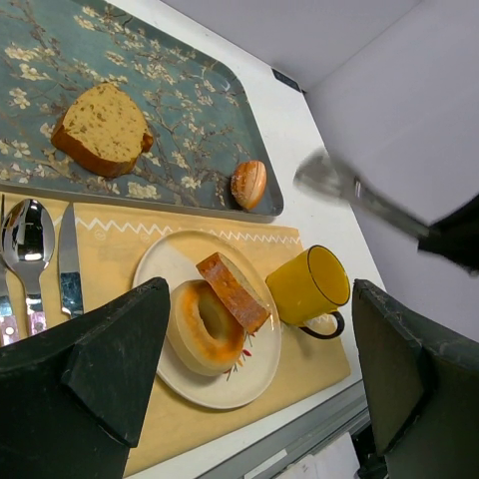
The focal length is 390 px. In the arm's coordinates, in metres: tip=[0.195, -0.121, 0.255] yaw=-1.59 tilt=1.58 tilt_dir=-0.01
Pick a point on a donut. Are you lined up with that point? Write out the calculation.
Donut: at (206, 336)
Going straight down, the gripper lands at: (19, 414)
Error right in the image ≈ 0.118 m
Error up in the image ≈ 0.089 m
Image right, in the arm's axes = (cos(yaw), sin(yaw)) = (cos(-1.59), sin(-1.59)) = (-0.019, -1.000)
Image up, in the arm's axes = (-sin(yaw), cos(yaw)) = (1.000, -0.019)
Move = error right × image right + error up × image up = 0.118 × (-0.019, -1.000) + 0.089 × (1.000, -0.019) = (0.087, -0.120) m
Target = tip + move = (0.195, -0.121) + (0.087, -0.120) = (0.282, -0.241) m
Distance to move = √(0.087² + (-0.120)²) = 0.148 m
Lined up (within 0.02 m)? 0.148 ≥ 0.02, so no
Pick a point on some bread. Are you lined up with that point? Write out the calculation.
Bread: at (102, 130)
Going straight down, the gripper lands at: (19, 414)
Error right in the image ≈ -0.040 m (measured parallel to the ground, though from here the point appears right of the landing spot)
Error up in the image ≈ 0.273 m
Image right, in the arm's axes = (cos(yaw), sin(yaw)) = (cos(-1.59), sin(-1.59)) = (-0.019, -1.000)
Image up, in the arm's axes = (-sin(yaw), cos(yaw)) = (1.000, -0.019)
Move = error right × image right + error up × image up = -0.040 × (-0.019, -1.000) + 0.273 × (1.000, -0.019) = (0.274, 0.035) m
Target = tip + move = (0.195, -0.121) + (0.274, 0.035) = (0.469, -0.086) m
Distance to move = √(0.274² + 0.035²) = 0.276 m
Lined up (within 0.02 m)? 0.276 ≥ 0.02, so no
